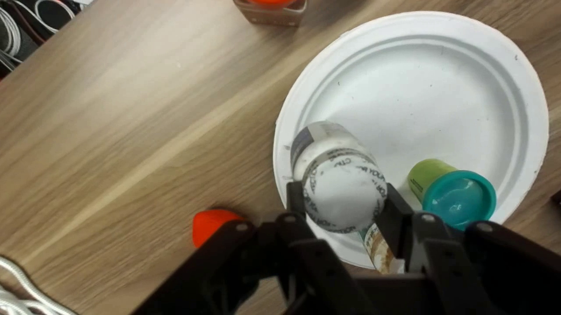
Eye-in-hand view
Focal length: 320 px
What's the camera's distance to the white plate at pixel (424, 100)?
Answer:
About 26.5 centimeters.
How much further away from here is the point at (31, 95) than the cap at pixel (344, 191)?
Answer:
Just about 11.4 centimeters.
14 centimeters — is the point at (264, 33) closer than that to the camera? Return a boolean.
Answer:
False
What's the range from the camera to the point at (18, 104)?
Answer:
26.7 centimeters from the camera.
Is the point at (405, 289) nearer to the camera than the point at (337, 105), or the other way round?
Answer:
The point at (405, 289), I think.
Tell me whether the point at (47, 12) is closer to the camera than the point at (205, 44). Return a boolean.
Answer:
False
